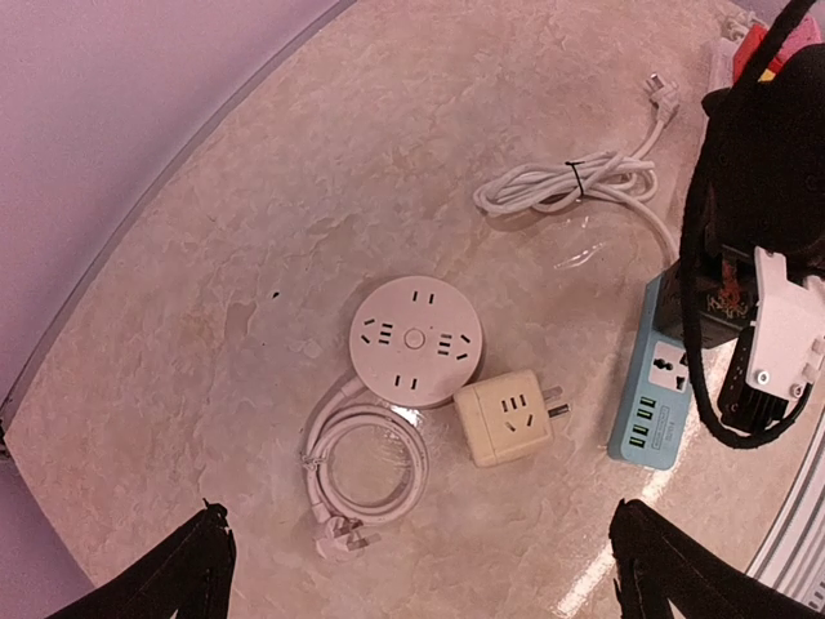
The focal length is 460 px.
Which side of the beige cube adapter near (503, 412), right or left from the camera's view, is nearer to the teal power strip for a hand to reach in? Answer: Right.
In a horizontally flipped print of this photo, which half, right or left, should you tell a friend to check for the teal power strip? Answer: Left.
